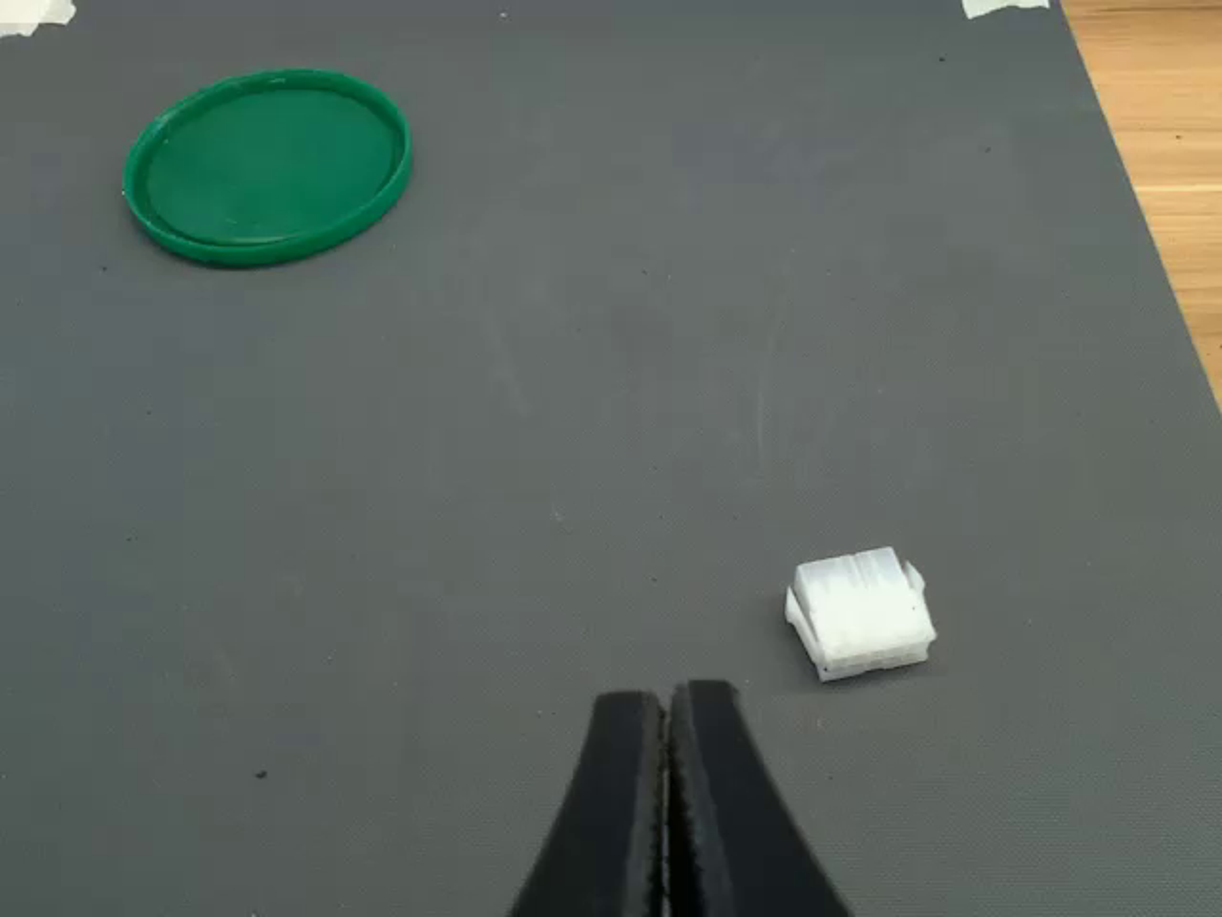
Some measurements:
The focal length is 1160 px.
Question: How far from the camera would you say the green lid is? Round it. Spell it out.
Answer: Thirty-seven centimetres

Question: How far from the camera would you say the white terminal is? Round it. Spell it out.
Answer: Twenty-six centimetres

Question: How wide is the white terminal, so I know how far to open the claw? Round it. Spell it out.
Answer: Three centimetres

Question: Next, the distance between the green lid at column 270, row 167 and the white terminal at column 854, row 606. Round it. Spell it out.
Answer: Twenty-three centimetres

